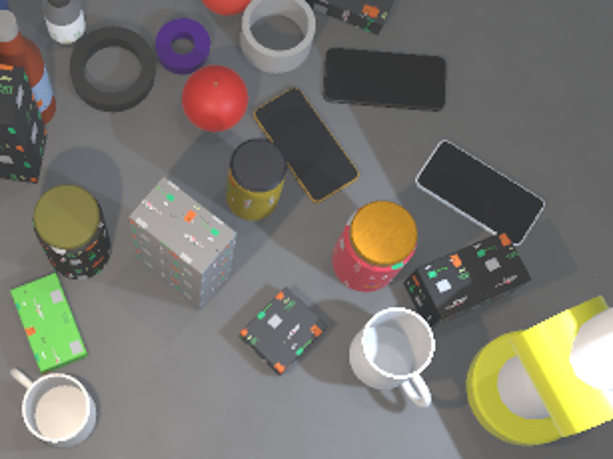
the jar located at x=374, y=246 to the spot at x=42, y=152 straight line (feet): 1.4
the mug located at x=56, y=408 observed depth (feet): 3.9
depth to the jar located at x=374, y=246 (feet): 3.8
the spot at x=532, y=198 to the spot at x=178, y=248 depth separation (feet): 0.9
